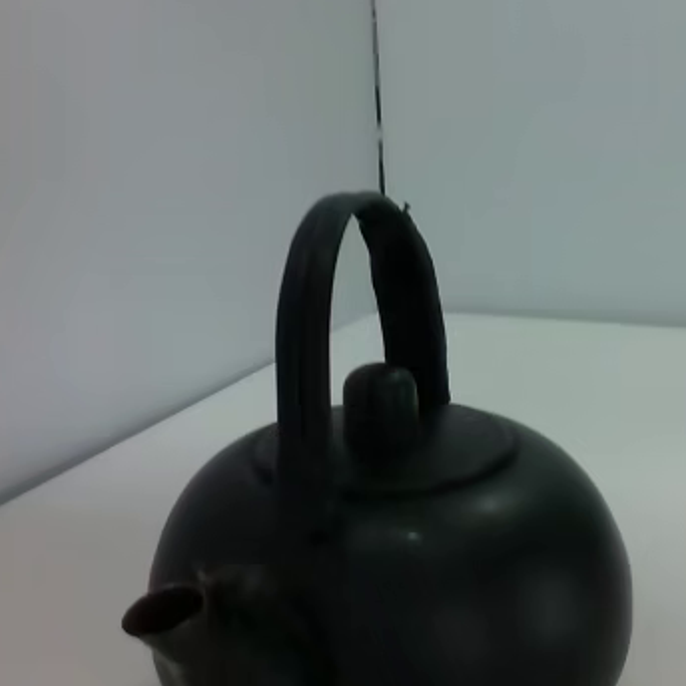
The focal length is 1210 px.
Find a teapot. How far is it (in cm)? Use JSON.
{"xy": [393, 575], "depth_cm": 28.8}
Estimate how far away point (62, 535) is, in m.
0.503
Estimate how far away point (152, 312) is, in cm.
63.8
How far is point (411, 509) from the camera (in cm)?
29.9
